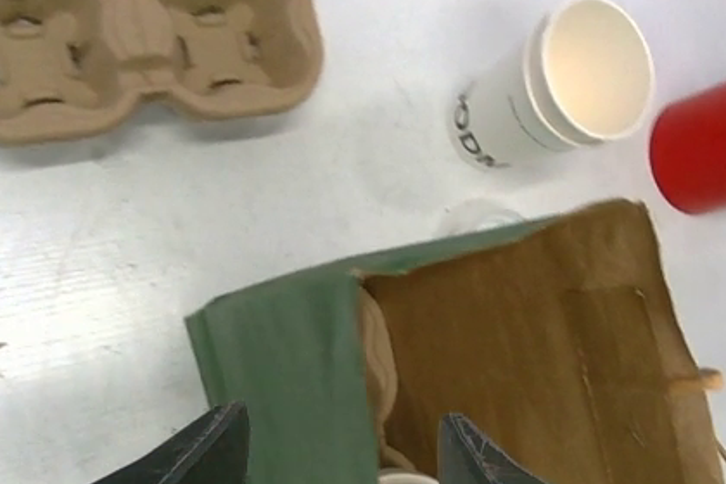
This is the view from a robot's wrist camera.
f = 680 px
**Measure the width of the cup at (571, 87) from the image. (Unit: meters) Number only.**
0.073

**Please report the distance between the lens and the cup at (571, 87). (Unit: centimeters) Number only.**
41.2

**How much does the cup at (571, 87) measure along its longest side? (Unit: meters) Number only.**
0.134

